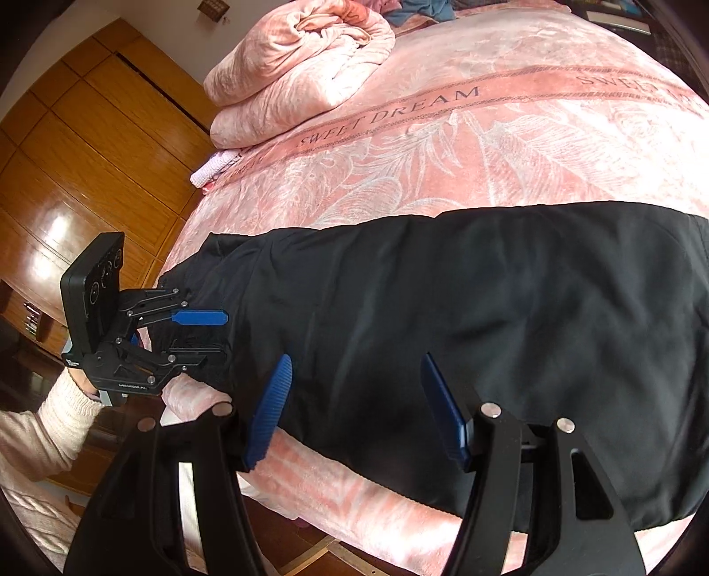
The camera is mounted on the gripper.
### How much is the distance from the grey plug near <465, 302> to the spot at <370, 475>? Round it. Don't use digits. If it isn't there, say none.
none

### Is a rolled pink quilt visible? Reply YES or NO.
YES

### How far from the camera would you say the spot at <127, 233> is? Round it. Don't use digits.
one hundred forty-one centimetres

